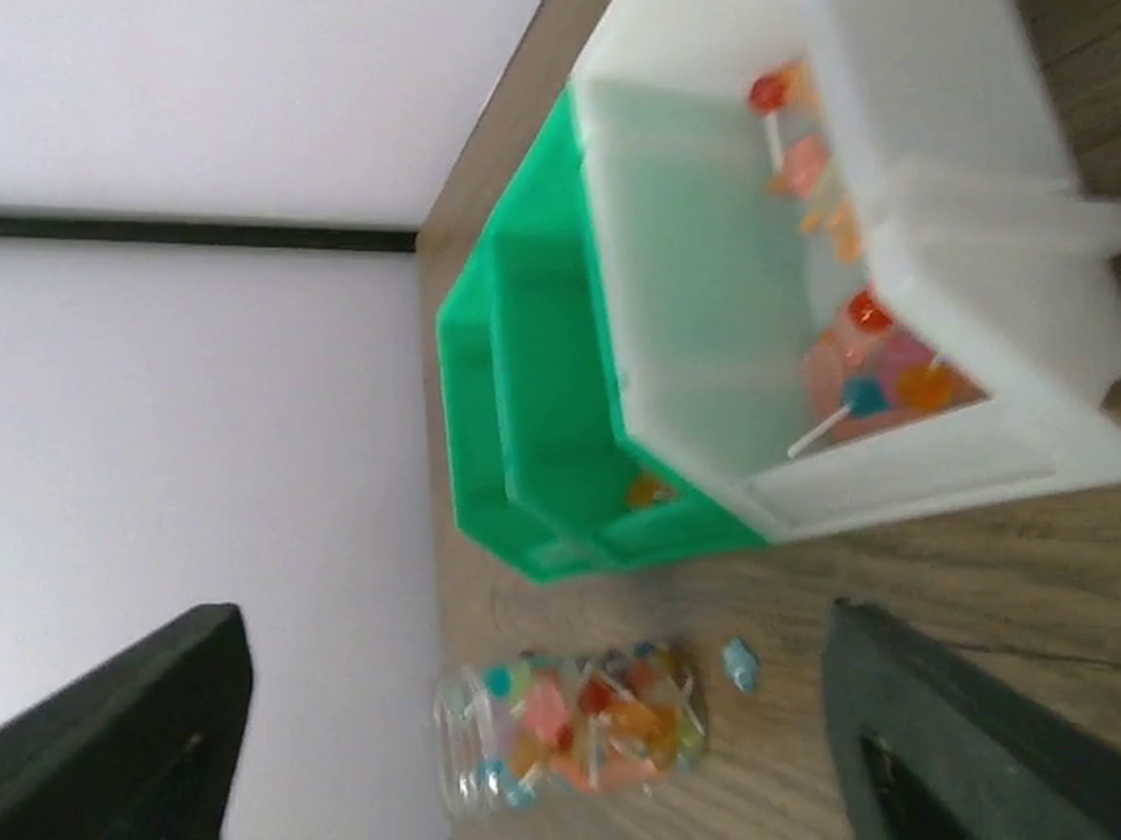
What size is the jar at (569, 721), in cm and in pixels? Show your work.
Physical size ≈ 12.1 cm
Edges: (439, 746), (696, 698)
Size in the image = √((696 - 439)² + (746 - 698)²) = 261 px
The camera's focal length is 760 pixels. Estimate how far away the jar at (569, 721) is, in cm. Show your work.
Distance = focal length × physical size / size in the image = 760 × 12.1 / 261 = 35.2 cm
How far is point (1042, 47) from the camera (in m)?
0.197
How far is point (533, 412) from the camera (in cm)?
36.3
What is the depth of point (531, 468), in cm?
35.4
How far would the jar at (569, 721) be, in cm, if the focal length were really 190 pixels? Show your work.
Distance = focal length × physical size / size in the image = 190 × 12.1 / 261 = 8.8 cm
